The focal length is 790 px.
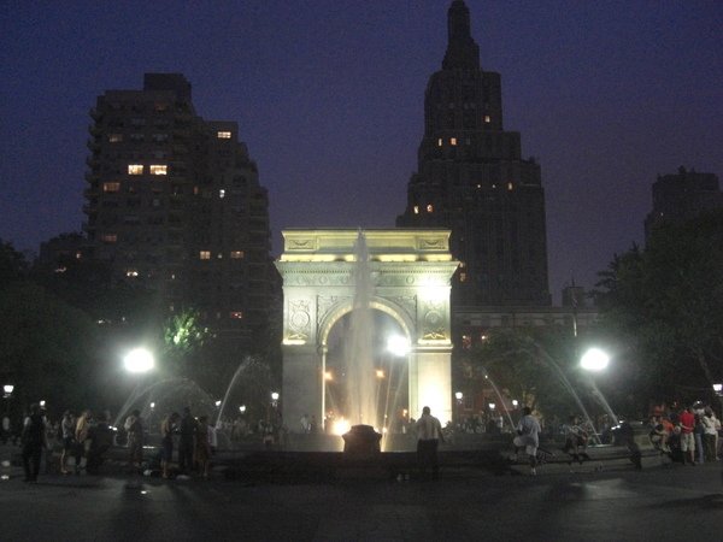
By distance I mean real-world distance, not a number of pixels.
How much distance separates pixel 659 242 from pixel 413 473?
79.7ft

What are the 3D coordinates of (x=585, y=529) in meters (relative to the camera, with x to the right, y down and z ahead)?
(2.95, 3.41, 10.41)

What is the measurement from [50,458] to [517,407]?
51571mm

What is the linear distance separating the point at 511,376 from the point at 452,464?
44.6m

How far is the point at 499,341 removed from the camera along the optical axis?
6331cm

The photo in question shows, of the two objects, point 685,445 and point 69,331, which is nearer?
point 685,445

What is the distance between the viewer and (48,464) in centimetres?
1933

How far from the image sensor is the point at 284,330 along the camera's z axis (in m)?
40.8

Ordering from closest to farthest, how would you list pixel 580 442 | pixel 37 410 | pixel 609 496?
pixel 609 496 < pixel 37 410 < pixel 580 442

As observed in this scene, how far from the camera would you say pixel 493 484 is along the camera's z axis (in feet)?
53.8

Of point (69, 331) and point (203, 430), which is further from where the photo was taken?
point (69, 331)

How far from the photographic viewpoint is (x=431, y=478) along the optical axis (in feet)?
57.9

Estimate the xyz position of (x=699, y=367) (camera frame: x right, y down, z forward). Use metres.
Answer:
(17.63, 5.06, 41.22)

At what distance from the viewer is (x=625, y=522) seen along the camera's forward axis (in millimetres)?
10969

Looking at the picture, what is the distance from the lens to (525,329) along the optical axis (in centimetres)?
6825

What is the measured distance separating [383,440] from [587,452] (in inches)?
467

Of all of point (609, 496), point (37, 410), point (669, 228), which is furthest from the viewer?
point (669, 228)

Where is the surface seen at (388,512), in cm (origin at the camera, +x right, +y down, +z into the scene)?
(42, 370, 1211)

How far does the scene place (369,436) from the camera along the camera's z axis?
1847cm

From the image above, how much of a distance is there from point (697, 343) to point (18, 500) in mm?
30828

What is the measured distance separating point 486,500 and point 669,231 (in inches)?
1118

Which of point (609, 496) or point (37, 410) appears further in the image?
point (37, 410)

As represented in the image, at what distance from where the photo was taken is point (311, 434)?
34.6m
